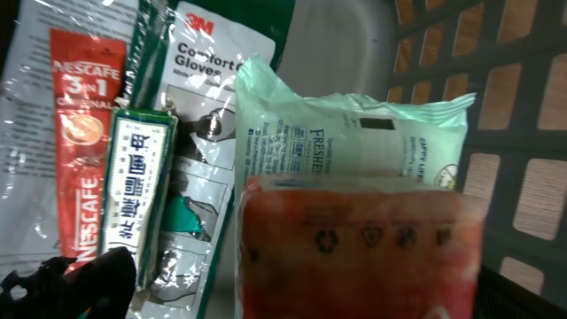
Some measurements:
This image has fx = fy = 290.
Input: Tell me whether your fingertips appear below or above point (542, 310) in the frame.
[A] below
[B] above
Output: B
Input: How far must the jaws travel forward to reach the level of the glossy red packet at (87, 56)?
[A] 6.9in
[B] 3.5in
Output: B
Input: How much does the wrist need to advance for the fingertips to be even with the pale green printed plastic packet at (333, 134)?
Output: 0.3in
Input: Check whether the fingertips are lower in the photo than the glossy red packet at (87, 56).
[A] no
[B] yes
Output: B
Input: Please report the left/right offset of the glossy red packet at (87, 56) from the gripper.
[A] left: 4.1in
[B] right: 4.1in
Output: A
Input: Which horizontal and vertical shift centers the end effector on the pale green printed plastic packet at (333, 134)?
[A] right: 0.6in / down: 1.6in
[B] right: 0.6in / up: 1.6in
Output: B
